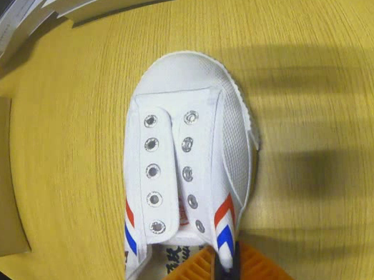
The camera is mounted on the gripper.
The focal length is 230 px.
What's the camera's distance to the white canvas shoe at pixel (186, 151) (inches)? 5.4 inches, roughly.
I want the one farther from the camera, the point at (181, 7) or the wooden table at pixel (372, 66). It would be the point at (181, 7).
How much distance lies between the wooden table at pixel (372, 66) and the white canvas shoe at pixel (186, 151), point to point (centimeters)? The distance is about 17.6 centimeters.
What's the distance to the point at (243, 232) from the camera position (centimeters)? About 16.5 centimeters.
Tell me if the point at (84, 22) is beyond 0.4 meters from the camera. no
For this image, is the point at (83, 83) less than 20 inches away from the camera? yes
